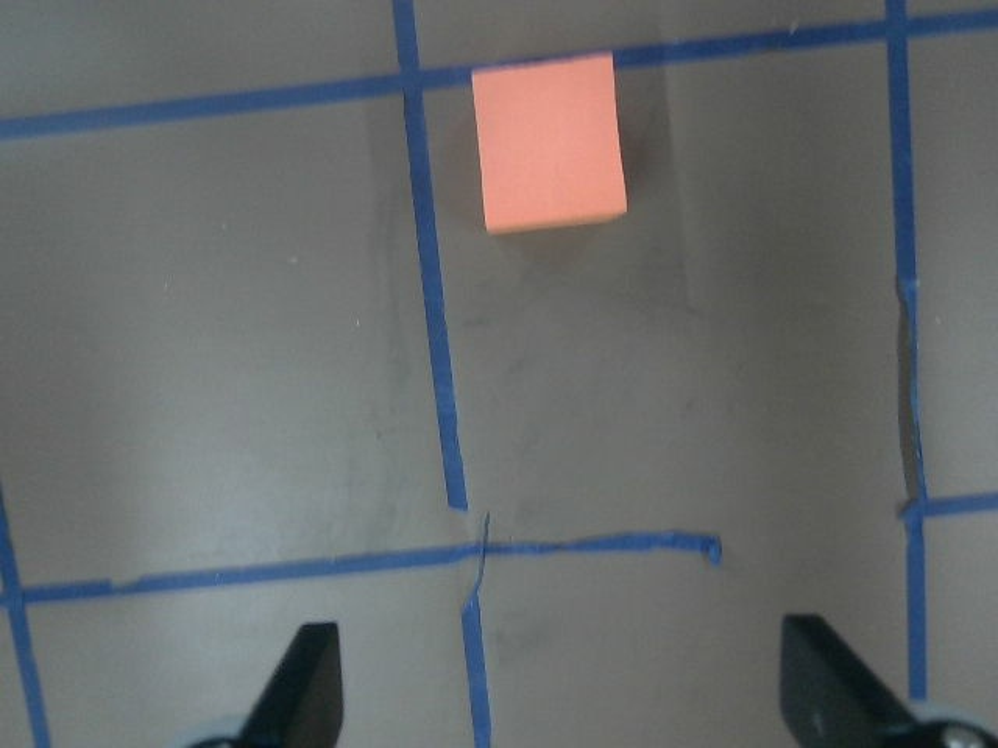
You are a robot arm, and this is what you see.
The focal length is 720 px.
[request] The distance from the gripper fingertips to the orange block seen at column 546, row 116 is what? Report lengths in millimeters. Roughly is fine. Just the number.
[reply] 219
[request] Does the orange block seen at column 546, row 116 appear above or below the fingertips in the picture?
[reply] above
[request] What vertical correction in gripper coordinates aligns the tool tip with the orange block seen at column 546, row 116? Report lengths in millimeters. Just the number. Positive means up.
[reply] 151
